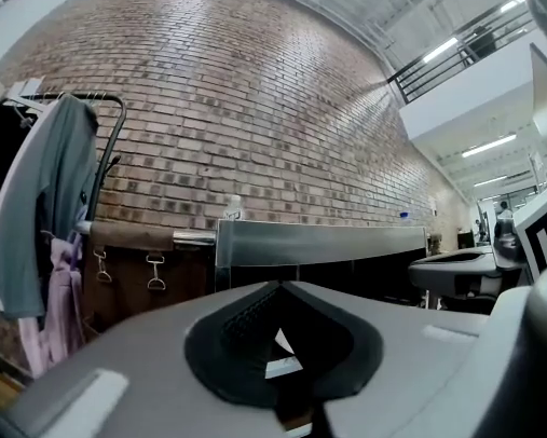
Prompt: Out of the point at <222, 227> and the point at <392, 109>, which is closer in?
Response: The point at <222, 227>.

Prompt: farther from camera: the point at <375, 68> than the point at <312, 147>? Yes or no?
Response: Yes.

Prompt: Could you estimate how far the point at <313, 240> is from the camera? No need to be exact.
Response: ~319 millimetres.

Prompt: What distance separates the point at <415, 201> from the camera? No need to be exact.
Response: ~1610 millimetres.

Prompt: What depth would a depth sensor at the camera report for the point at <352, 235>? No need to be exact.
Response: ~354 millimetres.

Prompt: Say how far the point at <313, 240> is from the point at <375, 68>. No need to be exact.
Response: ~3862 millimetres.

